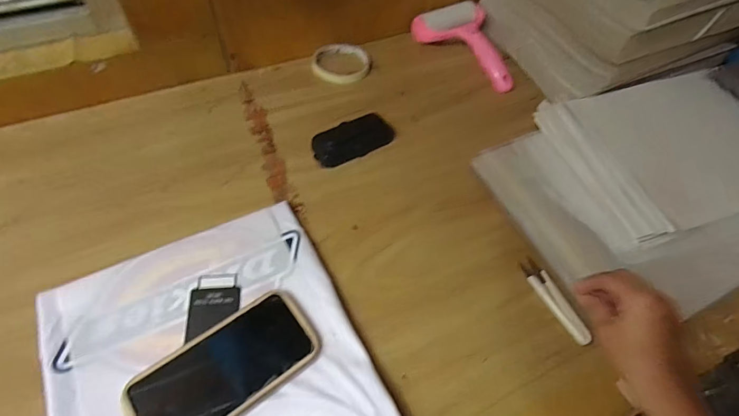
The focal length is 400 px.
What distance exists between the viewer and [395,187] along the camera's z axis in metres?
0.503

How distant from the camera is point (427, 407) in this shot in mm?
377

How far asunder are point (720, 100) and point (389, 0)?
50.9 cm

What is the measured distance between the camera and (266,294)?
0.408 meters

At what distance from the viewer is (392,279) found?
0.433 m

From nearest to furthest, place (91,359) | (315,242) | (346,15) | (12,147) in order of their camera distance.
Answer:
1. (91,359)
2. (315,242)
3. (12,147)
4. (346,15)

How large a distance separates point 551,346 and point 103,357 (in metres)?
0.429

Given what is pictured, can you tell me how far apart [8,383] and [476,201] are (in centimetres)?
51.3

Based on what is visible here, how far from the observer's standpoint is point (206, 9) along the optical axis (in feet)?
1.734

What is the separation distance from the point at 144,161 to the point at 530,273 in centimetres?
48.4

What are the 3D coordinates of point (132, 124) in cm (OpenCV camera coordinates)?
(-31.3, -11.0, 53.4)

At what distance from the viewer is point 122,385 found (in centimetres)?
35.1

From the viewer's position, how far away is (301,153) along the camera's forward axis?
53.2 centimetres

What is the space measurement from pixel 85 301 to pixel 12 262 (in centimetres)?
10.8

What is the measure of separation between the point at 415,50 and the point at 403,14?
0.063 metres

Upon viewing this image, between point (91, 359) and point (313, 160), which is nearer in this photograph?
point (91, 359)

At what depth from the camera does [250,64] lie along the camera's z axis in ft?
2.016

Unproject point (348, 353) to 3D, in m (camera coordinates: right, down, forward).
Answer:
(-0.020, 0.137, 0.380)

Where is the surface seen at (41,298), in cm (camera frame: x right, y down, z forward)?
(-31.2, 8.6, 38.5)

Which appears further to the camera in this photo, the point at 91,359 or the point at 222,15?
the point at 222,15

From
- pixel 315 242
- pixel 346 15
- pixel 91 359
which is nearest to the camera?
pixel 91 359

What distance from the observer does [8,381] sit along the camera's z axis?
37.4 centimetres
